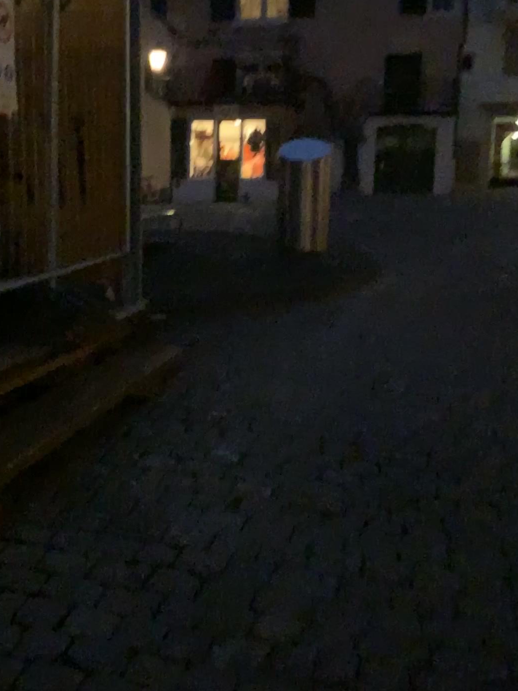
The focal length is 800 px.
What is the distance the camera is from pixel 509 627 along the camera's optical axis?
7.54 ft

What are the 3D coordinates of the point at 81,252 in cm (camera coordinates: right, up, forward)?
(-85, 45, 380)

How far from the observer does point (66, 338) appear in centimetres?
341

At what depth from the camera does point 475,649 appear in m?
2.19

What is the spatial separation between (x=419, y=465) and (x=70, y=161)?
202 centimetres

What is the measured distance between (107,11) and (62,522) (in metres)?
2.57

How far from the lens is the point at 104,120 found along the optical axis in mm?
4008

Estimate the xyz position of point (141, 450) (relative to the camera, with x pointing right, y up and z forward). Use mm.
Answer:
(-479, -428, 3296)

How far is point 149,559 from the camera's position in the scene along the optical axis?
2.50 metres

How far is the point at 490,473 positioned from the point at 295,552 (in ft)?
3.49

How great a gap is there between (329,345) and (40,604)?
293cm

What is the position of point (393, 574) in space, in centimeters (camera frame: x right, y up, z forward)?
(41, -70, 252)

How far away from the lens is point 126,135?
14.0 feet

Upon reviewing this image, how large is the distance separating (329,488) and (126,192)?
85.6 inches

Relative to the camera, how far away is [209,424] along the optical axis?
362cm

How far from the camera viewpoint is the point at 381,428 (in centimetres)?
369

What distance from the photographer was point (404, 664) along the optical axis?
6.93 feet
